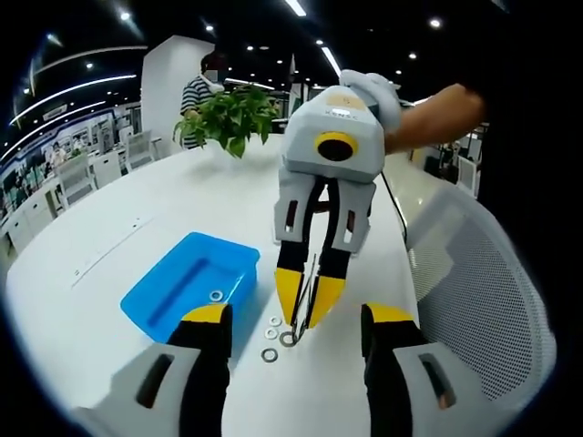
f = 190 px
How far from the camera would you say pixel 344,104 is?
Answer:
3.9 inches
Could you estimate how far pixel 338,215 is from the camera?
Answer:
6.0 inches
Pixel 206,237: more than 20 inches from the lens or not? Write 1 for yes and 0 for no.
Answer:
0
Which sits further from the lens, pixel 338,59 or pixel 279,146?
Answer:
Pixel 338,59
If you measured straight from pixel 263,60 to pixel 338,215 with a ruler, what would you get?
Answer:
210.0 inches
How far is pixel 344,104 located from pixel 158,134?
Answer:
132.7 inches
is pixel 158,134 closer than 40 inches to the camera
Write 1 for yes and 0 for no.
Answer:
0
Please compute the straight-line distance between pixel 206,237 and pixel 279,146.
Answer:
41.4 inches
